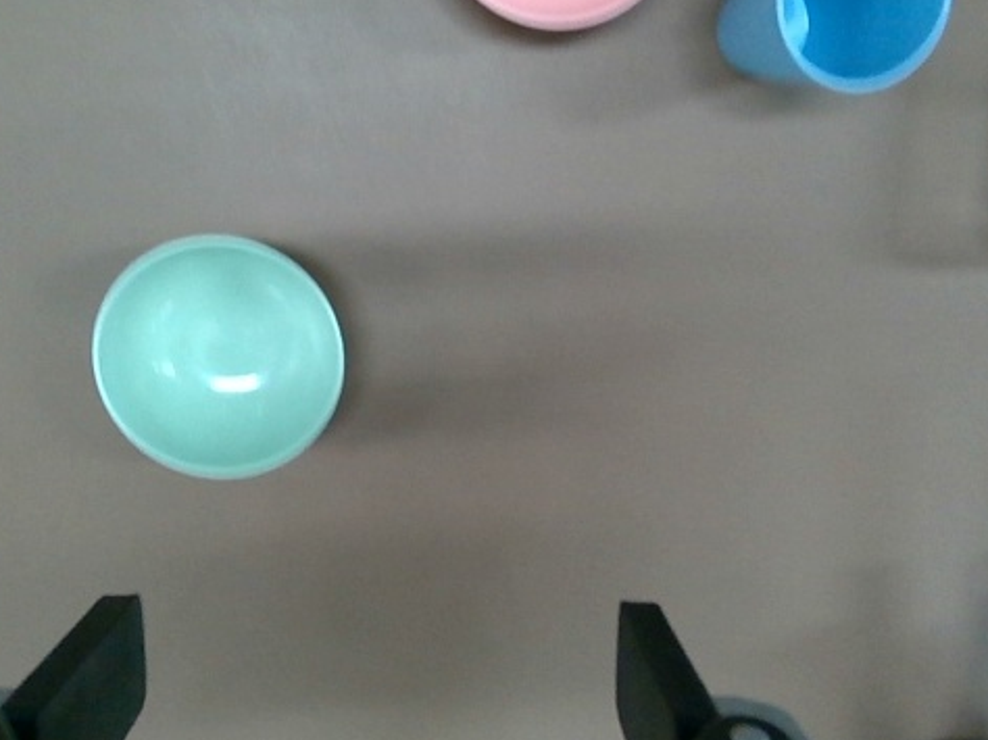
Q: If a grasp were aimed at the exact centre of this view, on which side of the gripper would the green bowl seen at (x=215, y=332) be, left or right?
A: Left
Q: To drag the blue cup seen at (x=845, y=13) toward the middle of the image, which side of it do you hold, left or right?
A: Left
